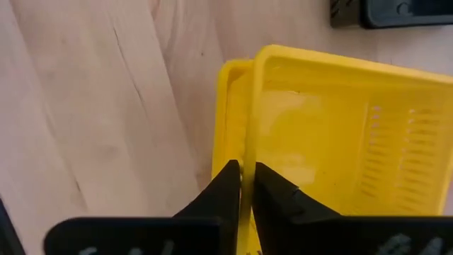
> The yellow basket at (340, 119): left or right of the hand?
Right.
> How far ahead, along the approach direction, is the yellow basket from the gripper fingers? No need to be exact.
81 millimetres.
